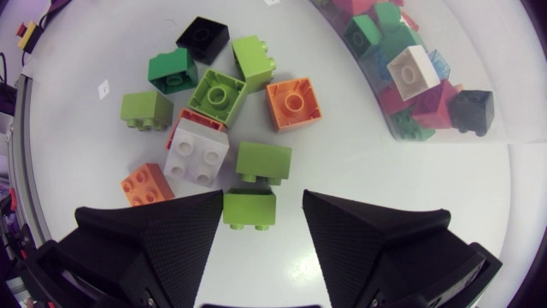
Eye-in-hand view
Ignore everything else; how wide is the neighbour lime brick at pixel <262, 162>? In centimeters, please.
1.9 cm
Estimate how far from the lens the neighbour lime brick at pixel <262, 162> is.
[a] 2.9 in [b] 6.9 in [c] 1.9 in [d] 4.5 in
[d]
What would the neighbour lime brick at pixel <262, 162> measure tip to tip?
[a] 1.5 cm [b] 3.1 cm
[b]
